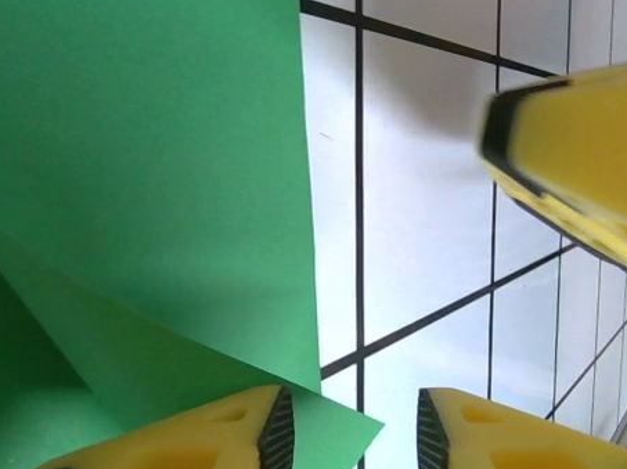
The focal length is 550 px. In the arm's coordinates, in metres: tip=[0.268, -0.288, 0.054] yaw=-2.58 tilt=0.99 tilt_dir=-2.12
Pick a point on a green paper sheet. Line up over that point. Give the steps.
Green paper sheet: at (105, 101)
Where the gripper would land: (192, 358)
Offset right in the image ≈ -0.018 m
Offset up in the image ≈ 0.054 m
Image right, in the arm's axes = (cos(yaw), sin(yaw)) = (cos(-2.58), sin(-2.58)) = (-0.846, -0.533)
Image up, in the arm's axes = (-sin(yaw), cos(yaw)) = (0.533, -0.846)
Move = offset right × image right + offset up × image up = -0.018 × (-0.846, -0.533) + 0.054 × (0.533, -0.846) = (0.044, -0.036) m
Goal = tip + move = (0.268, -0.288) + (0.044, -0.036) = (0.312, -0.324) m
Distance to move = √(0.044² + (-0.036)²) = 0.057 m
Lined up before moving (within 0.02 m)? 0.057 ≥ 0.02, so no
